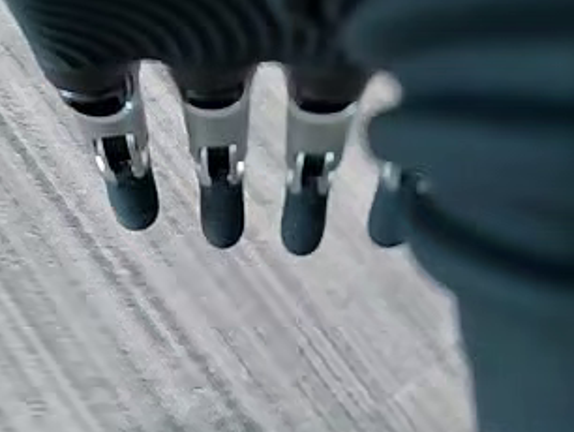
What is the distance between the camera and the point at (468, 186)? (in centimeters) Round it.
5
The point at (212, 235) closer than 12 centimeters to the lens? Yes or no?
No
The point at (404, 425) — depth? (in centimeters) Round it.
40
